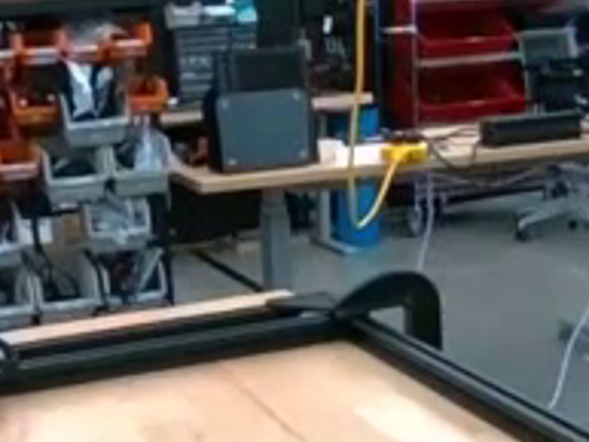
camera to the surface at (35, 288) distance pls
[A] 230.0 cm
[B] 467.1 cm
[A]
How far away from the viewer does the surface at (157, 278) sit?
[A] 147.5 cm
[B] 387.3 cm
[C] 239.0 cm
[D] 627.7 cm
[C]
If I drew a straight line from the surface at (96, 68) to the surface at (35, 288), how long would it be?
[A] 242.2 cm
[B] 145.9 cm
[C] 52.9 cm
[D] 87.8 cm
[C]
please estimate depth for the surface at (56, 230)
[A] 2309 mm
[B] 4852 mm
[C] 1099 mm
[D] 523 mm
[A]
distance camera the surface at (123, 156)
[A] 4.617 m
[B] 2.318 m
[B]
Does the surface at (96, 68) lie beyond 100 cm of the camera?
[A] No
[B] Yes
[B]
